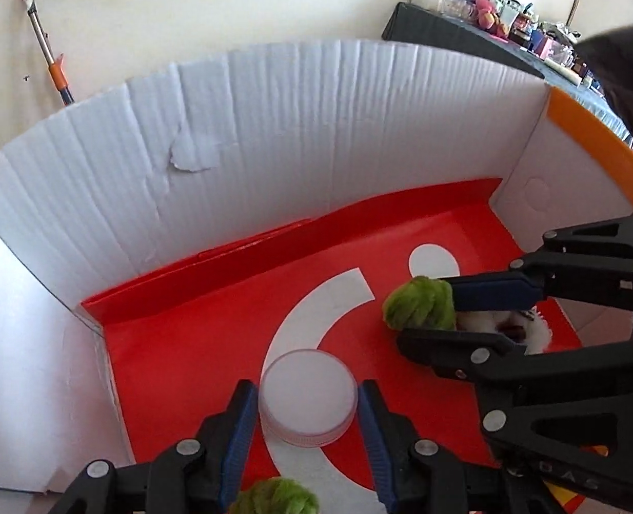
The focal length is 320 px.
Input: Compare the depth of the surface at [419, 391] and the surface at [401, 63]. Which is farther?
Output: The surface at [419, 391].
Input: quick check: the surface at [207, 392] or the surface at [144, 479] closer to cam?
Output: The surface at [144, 479].
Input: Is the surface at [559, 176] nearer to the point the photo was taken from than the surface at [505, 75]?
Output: Nope.
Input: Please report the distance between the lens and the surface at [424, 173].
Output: 160mm.
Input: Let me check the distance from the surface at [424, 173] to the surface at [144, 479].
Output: 177mm.
